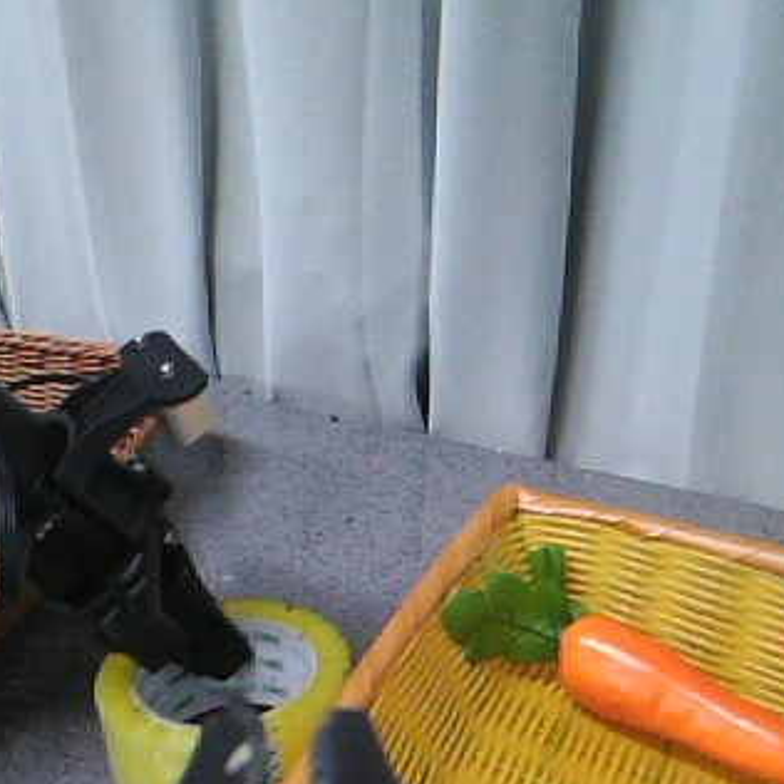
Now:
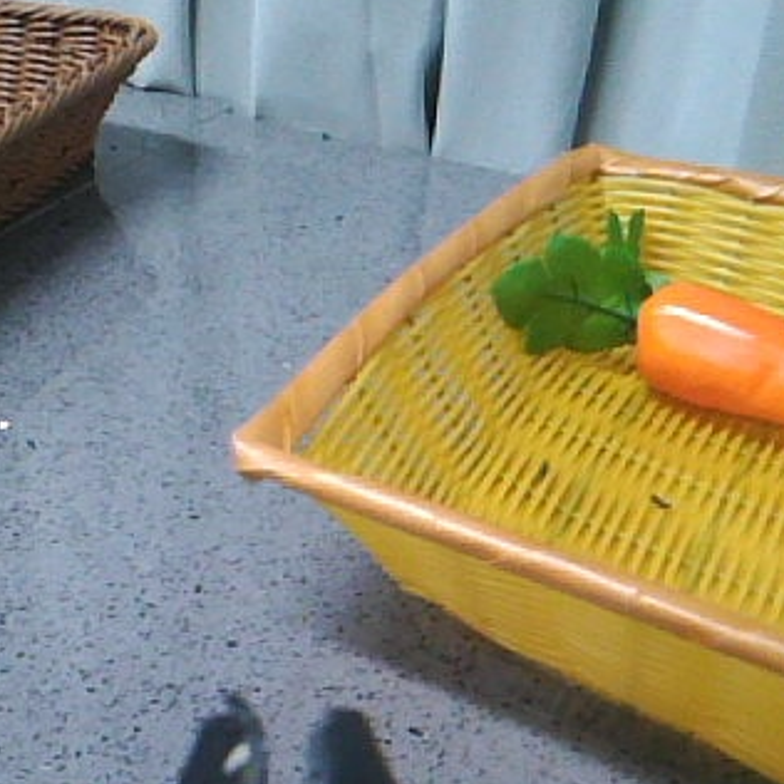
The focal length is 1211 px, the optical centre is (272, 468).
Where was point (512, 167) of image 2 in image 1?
[497, 445]
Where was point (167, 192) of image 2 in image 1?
[202, 500]
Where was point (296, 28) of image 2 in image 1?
[302, 336]
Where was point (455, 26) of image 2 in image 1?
[438, 337]
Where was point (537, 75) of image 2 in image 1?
[512, 375]
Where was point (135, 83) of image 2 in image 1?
hidden
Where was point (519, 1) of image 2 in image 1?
[491, 320]
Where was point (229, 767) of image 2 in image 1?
on the gripper
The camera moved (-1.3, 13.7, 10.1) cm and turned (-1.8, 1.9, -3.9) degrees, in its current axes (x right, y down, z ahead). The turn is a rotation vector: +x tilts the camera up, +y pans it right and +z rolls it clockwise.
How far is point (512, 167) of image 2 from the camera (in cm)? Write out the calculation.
Same point in image 1: (497, 445)
Lens distortion: small
With the camera's turn undone = (497, 445) rotated by (1.8, -1.9, 3.9) degrees = (458, 421)
Parallax in y = 421 - 167 = 254 px
Pixels from centre = 421 - 468 = -47 px
Depth = (focal length * move down - pixels from centre * move ahead) / parallax = (1211 * 13.7 - (-47) * 10.1) / 254 = (16590.7 - (-474.7)) / 254 = 17065.4 / 254 = 67.2 cm
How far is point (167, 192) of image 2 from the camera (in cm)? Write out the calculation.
Same point in image 1: (202, 500)
Lens distortion: small
With the camera's turn undone = (202, 500) rotated by (1.8, -1.9, 3.9) degrees = (161, 456)
Parallax in y = 456 - 192 = 264 px
Pixels from centre = 456 - 468 = -12 px
Depth = (focal length * move down - pixels from centre * move ahead) / parallax = (1211 * 13.7 - (-12) * 10.1) / 264 = (16590.7 - (-121.2)) / 264 = 16711.9 / 264 = 63.3 cm
